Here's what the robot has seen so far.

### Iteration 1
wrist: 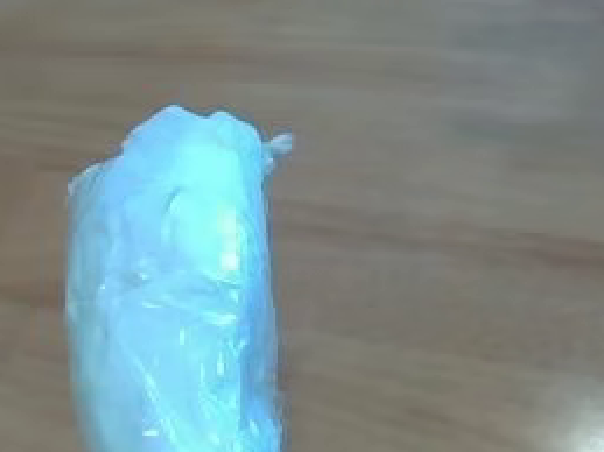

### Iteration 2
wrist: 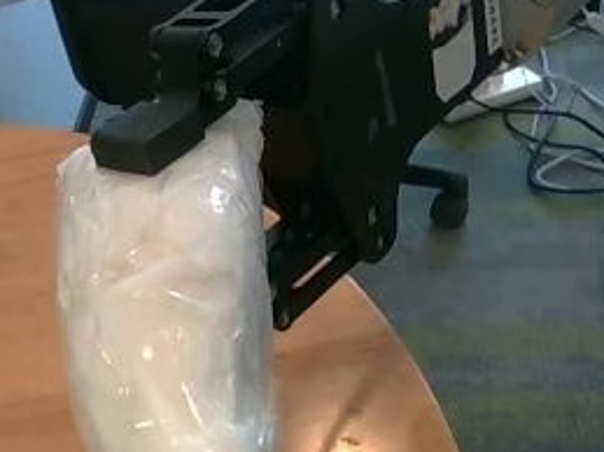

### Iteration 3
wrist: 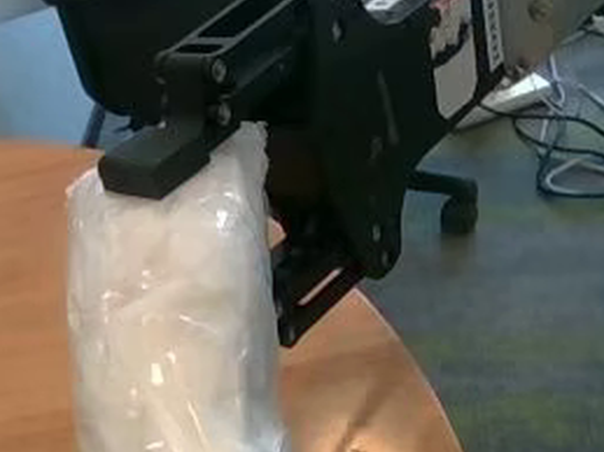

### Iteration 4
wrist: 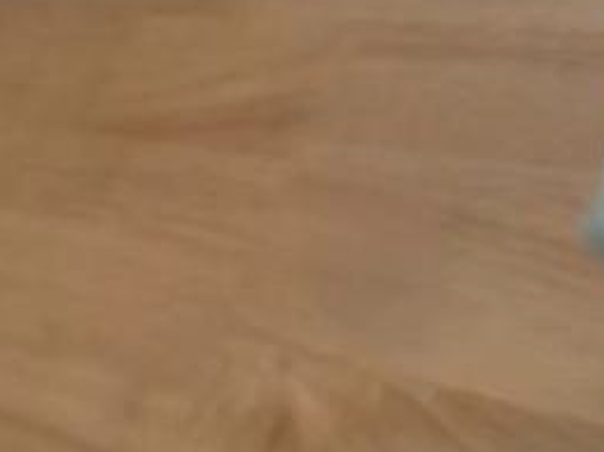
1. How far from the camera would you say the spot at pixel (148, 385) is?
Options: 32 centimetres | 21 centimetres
32 centimetres
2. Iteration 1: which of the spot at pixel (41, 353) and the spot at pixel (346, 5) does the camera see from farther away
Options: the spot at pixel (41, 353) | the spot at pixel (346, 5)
the spot at pixel (346, 5)
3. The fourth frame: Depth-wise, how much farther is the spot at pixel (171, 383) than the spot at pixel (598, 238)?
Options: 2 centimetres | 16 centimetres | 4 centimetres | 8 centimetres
16 centimetres
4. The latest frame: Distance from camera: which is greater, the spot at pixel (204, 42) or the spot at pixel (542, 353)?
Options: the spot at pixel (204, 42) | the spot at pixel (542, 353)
the spot at pixel (204, 42)
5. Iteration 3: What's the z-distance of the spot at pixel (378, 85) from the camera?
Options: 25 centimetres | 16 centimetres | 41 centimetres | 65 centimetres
25 centimetres
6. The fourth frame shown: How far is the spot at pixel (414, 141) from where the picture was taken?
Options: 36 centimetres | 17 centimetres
36 centimetres
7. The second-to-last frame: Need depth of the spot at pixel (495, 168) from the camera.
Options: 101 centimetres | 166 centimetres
166 centimetres
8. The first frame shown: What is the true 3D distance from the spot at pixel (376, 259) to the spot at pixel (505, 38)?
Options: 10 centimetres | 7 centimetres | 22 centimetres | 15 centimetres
15 centimetres
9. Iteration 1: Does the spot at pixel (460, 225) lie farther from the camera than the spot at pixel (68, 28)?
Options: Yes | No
No
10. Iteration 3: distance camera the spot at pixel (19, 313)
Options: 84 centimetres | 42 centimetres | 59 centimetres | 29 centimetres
42 centimetres
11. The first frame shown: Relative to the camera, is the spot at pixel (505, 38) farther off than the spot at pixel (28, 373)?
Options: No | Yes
Yes
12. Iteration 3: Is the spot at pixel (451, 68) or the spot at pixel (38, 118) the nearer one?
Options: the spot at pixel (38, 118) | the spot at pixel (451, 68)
the spot at pixel (451, 68)
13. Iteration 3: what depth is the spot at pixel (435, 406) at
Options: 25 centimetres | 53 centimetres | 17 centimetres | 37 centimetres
37 centimetres
